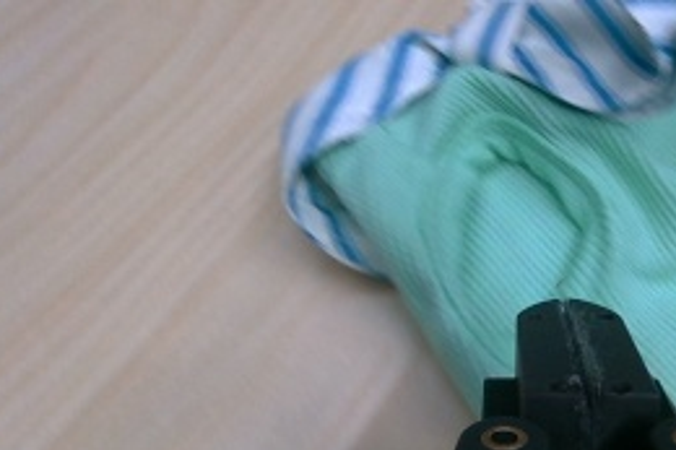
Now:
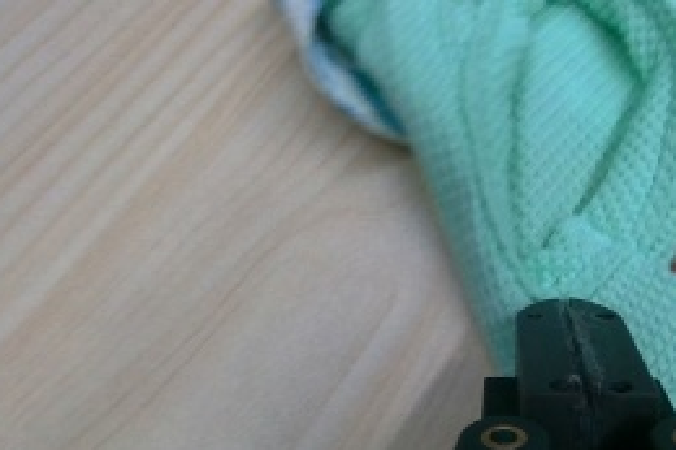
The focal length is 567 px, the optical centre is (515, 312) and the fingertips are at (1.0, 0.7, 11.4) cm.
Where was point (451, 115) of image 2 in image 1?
[420, 231]
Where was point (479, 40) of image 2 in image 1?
[439, 182]
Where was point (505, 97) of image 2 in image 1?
[458, 221]
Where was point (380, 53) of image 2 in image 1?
[356, 188]
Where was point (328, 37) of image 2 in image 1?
[312, 175]
